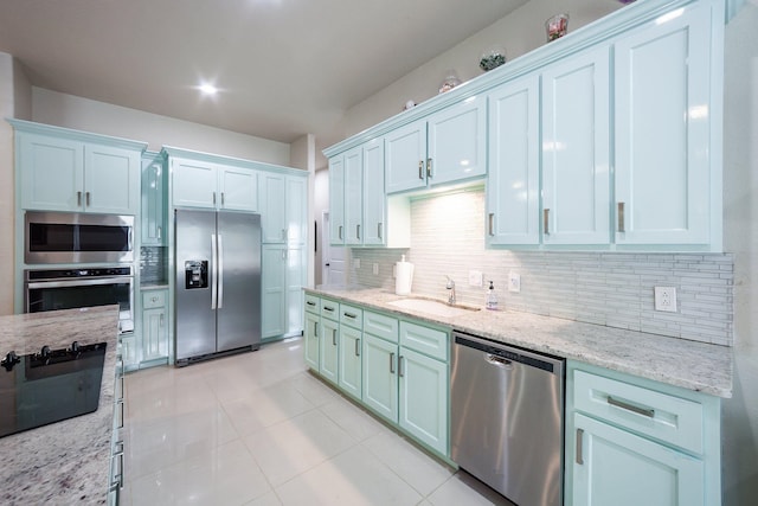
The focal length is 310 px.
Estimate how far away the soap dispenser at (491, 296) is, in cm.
214.5
